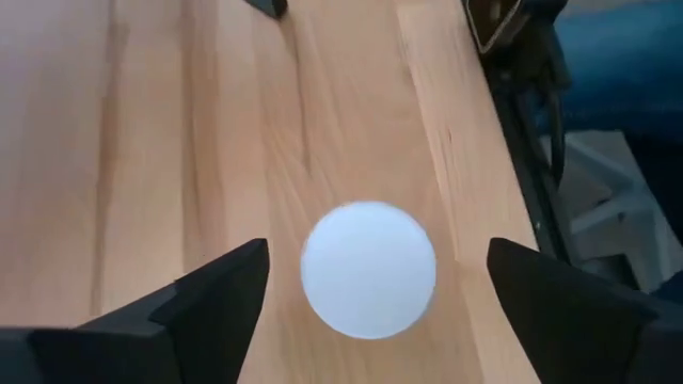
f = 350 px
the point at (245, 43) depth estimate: 22.3 cm
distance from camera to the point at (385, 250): 11.3 cm
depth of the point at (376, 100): 20.9 cm
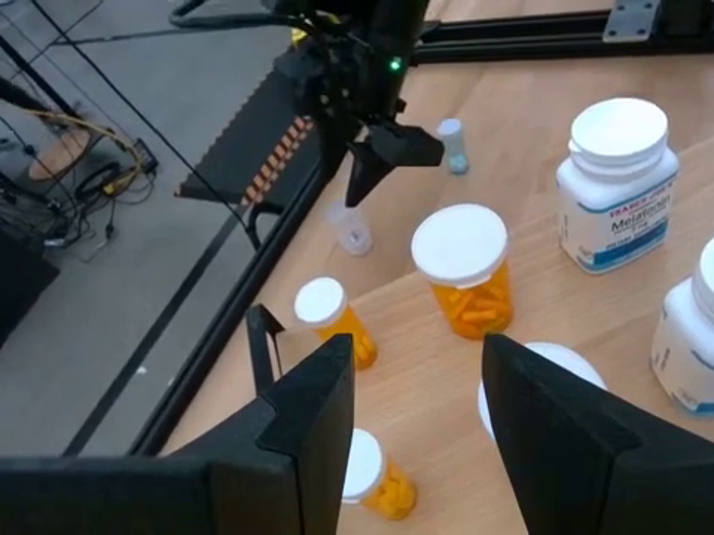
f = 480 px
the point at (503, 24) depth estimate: 66.5 cm
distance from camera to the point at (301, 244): 57.6 cm
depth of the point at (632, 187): 21.4 cm
